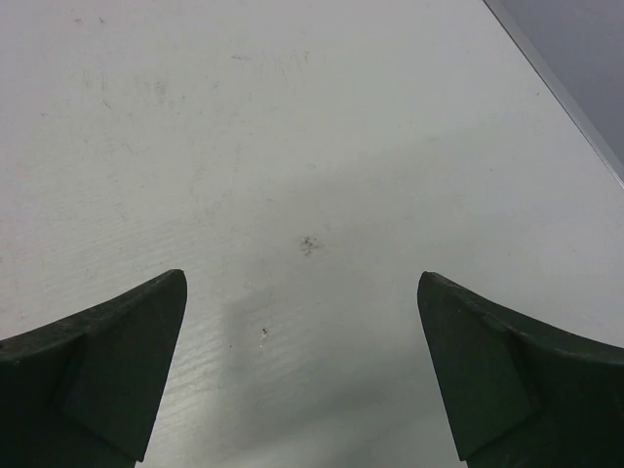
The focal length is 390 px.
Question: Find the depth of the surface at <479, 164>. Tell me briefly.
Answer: The camera is separated from the surface at <479, 164> by 22.7 cm.

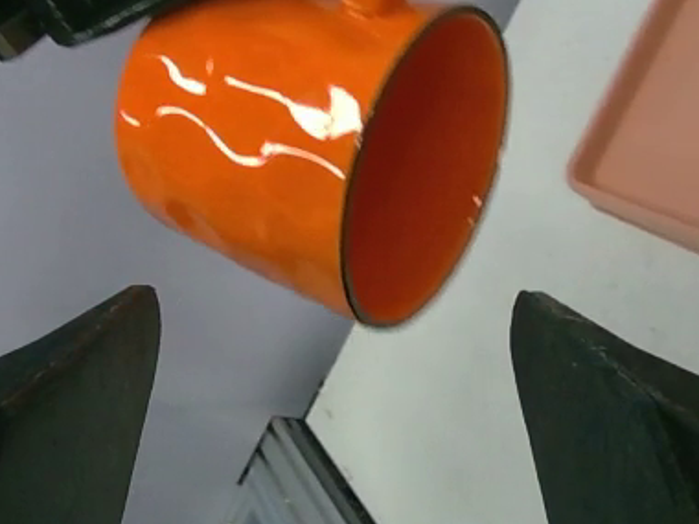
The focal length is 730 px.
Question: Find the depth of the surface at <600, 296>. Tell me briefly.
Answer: The camera is separated from the surface at <600, 296> by 52.3 cm.

